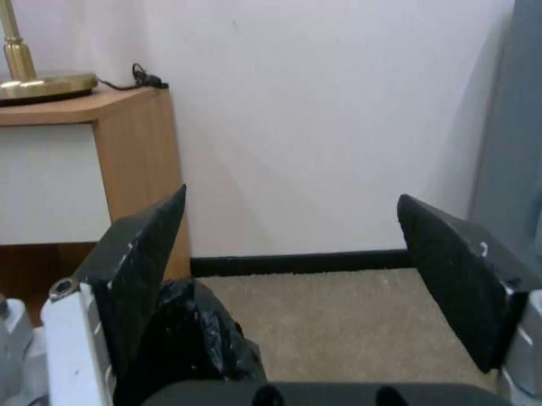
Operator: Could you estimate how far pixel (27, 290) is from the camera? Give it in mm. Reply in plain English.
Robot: Close to 681 millimetres.
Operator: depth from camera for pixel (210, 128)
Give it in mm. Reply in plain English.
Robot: That's 757 millimetres.
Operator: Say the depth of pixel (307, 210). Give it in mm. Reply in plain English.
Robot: Depth: 824 millimetres.
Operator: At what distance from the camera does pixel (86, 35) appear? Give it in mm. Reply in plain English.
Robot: Pixel (86, 35) sits about 697 millimetres away.
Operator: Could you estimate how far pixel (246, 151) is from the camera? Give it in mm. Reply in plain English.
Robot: Depth: 776 millimetres.
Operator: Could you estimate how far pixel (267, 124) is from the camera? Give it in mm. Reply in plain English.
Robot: Roughly 755 millimetres from the viewpoint.
